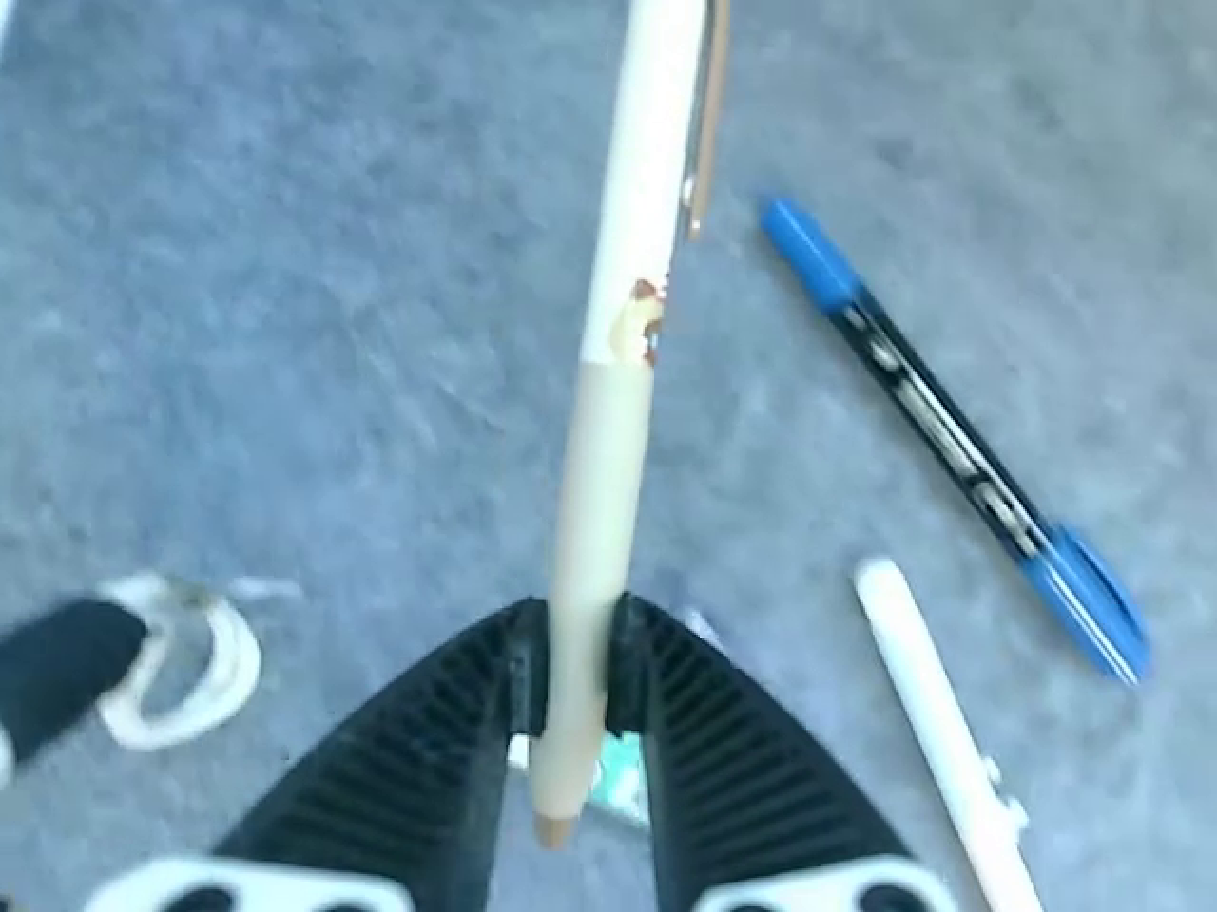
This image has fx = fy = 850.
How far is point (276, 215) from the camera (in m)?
0.19
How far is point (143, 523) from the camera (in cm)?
20.9
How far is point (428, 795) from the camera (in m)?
0.09
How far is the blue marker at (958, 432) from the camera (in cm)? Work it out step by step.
Real span ≈ 13.8 cm
Opposite edges: (780, 200), (1143, 673)
Span in the image = sqrt((1143 - 780)^2 + (673 - 200)^2) = 596 px
Distance = focal length * real span / span in the image = 850 * 13.8 / 596 = 19.7 cm
